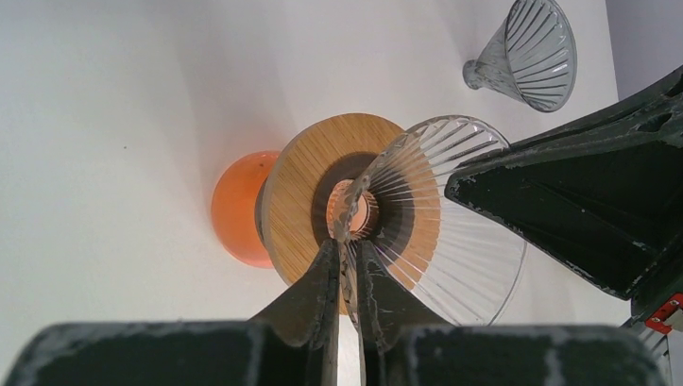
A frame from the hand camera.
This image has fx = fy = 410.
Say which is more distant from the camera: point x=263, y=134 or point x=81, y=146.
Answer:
Point x=263, y=134
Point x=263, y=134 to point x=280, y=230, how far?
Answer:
About 15.8 cm
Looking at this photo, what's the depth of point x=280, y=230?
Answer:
About 18.0 cm
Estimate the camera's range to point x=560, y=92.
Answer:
About 38.5 cm
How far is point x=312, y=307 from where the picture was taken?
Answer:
About 8.5 cm
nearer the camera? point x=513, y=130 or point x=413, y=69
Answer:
Point x=413, y=69
